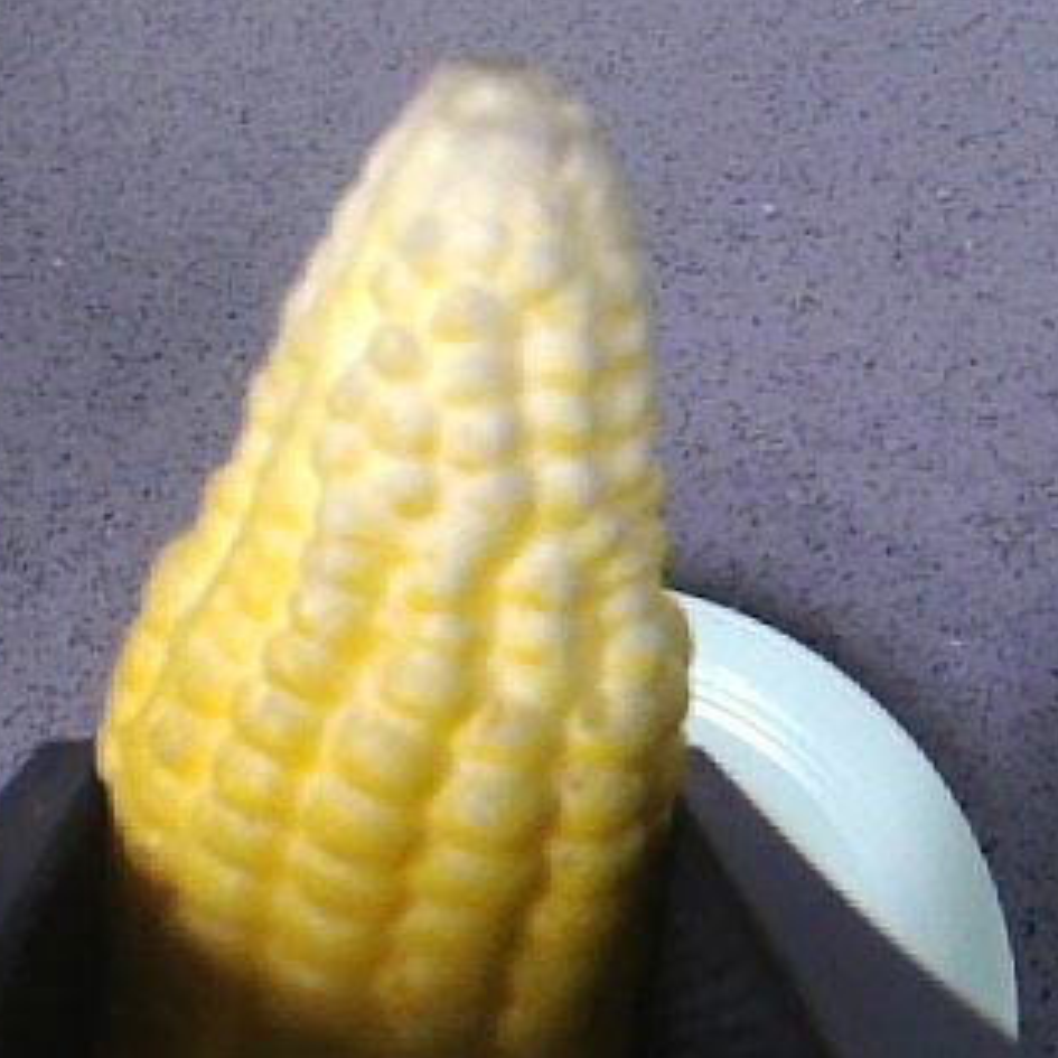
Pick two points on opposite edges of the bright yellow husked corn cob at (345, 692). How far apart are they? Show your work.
True size ~ 3.7 cm
Edges: (114, 672), (679, 723)
Apparent size = sqrt((679 - 114)**2 + (723 - 672)**2) = 567 px
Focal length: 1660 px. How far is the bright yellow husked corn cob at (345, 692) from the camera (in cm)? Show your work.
Depth = focal length * true size / apparent size = 1660 * 3.7 / 567 = 10.8 cm
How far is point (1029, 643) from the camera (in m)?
0.441
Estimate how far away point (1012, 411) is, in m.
0.475
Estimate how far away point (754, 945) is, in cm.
9.0
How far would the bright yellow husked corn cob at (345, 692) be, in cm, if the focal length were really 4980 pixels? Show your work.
Depth = focal length * true size / apparent size = 4980 * 3.7 / 567 = 32.5 cm
